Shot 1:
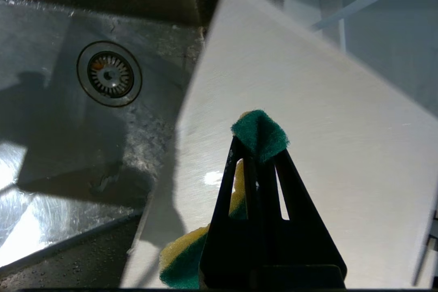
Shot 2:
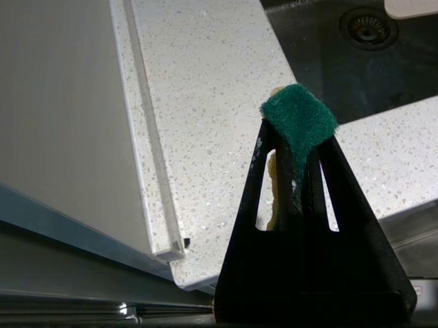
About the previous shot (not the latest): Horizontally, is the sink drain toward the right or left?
left
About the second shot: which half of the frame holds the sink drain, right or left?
right
